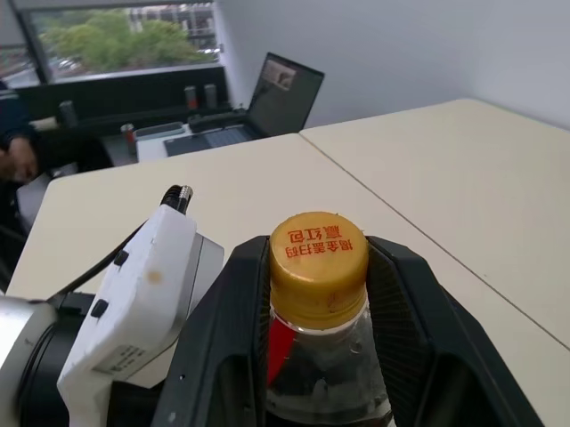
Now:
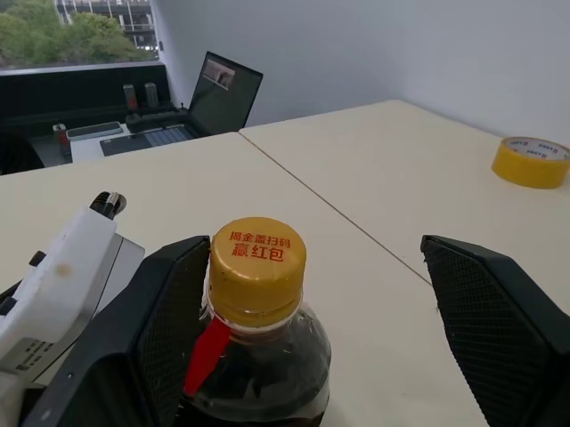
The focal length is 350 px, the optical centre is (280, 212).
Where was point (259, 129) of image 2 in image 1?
[320, 130]
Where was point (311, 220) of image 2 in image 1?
[376, 227]
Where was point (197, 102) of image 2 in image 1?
[256, 103]
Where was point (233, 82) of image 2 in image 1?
[294, 82]
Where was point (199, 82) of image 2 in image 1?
[258, 83]
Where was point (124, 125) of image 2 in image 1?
[186, 126]
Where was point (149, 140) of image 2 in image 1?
[209, 140]
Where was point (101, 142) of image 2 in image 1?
[165, 142]
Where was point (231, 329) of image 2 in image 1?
moved
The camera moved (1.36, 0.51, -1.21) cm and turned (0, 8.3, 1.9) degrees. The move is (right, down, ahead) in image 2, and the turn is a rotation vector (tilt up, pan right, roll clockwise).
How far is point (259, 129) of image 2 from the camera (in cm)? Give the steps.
In image 1: (320, 130)
Lens distortion: small
Corrected for the turn = (320, 130) rotated by (0, -8.3, -1.9) degrees = (266, 130)
Parallax in x = 266 − 259 = 7 px, too small to triangulate
Estimated depth ≈ 62.4 cm
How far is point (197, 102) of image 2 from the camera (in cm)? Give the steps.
In image 1: (256, 103)
Lens distortion: small
Corrected for the turn = (256, 103) rotated by (0, -8.3, -1.9) degrees = (200, 102)
Parallax in x = 200 − 197 = 3 px, too small to triangulate
Estimated depth ≈ 96.3 cm
